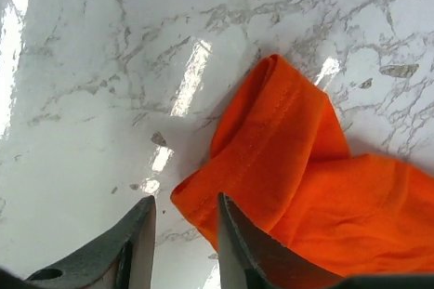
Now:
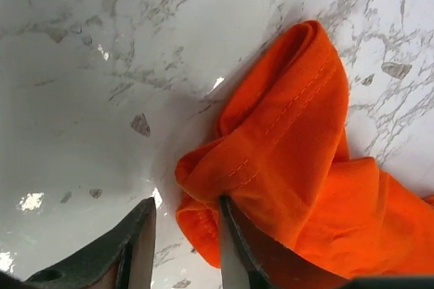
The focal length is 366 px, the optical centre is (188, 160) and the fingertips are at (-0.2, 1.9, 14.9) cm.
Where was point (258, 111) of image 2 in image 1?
[243, 128]
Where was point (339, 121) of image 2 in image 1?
[308, 132]
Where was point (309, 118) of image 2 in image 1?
[284, 131]
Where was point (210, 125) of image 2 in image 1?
[214, 134]
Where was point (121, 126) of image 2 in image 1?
[144, 141]
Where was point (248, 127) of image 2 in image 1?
[233, 145]
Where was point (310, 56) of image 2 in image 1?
[274, 83]
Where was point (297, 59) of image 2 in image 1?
[264, 86]
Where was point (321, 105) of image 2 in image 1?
[290, 121]
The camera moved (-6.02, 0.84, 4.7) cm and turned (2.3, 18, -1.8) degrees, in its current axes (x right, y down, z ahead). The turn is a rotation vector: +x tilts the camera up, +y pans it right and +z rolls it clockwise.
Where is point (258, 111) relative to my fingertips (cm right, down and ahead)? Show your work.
Same point in image 1: (243, 128)
Lens distortion: small
Corrected for the turn = (243, 128) rotated by (-2.3, -18, 1.8) degrees = (128, 143)
Shift in x = 128 - 258 = -130 px
Pixels from centre = 128 - 188 = -60 px
Depth = (focal length * move right - pixels from centre * move ahead) / shift = (366 * (-6.02) - (-60) * 4.7) / (-130) = (-2203.32 - (-282)) / (-130) = -1921.32 / (-130) = 14.8 cm
Right of the camera = (x - centre x) * depth / focal length = (258 - 188) * 14.8 / 366 = 2.8 cm
Down from the camera = (y - centre y) * depth / focal length = (111 - 160) * 14.8 / 366 = -2.0 cm
From the fingertips = (right, down, depth) - fingertips = (2.8, -2.0, 14.8) - (-0.2, 1.9, 14.9) = (3.0, -3.9, -0.1) cm
Between the fingers? no
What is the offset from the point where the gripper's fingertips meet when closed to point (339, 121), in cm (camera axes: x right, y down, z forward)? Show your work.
Same point in image 1: (308, 132)
Lens distortion: small
Corrected for the turn = (308, 132) rotated by (-2.3, -18, 1.8) degrees = (189, 150)
Shift in x = 189 - 339 = -150 px
Pixels from centre = 189 - 188 = 1 px
Depth = (focal length * move right - pixels from centre * move ahead) / shift = (366 * (-6.02) - 1 * 4.7) / (-150) = (-2203.32 - 4.7) / (-150) = -2208.02 / (-150) = 14.7 cm
Right of the camera = (x - centre x) * depth / focal length = (339 - 188) * 14.7 / 366 = 6.1 cm
Down from the camera = (y - centre y) * depth / focal length = (121 - 160) * 14.7 / 366 = -1.6 cm
From the fingertips = (right, down, depth) - fingertips = (6.1, -1.6, 14.7) - (-0.2, 1.9, 14.9) = (6.3, -3.5, -0.2) cm
Between the fingers? no
